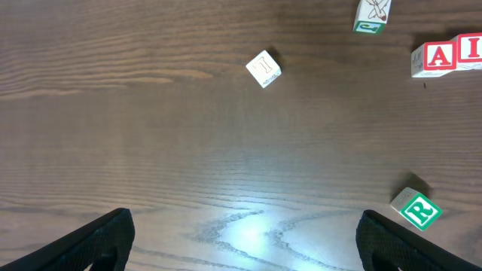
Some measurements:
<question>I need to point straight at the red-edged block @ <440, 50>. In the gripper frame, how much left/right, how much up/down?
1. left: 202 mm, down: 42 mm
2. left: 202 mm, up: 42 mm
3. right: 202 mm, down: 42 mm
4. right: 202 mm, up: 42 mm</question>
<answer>4.</answer>
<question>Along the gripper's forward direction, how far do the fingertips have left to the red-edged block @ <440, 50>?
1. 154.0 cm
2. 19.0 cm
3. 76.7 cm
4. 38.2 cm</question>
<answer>2.</answer>
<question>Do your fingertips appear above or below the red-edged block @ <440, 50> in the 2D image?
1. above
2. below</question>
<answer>2.</answer>
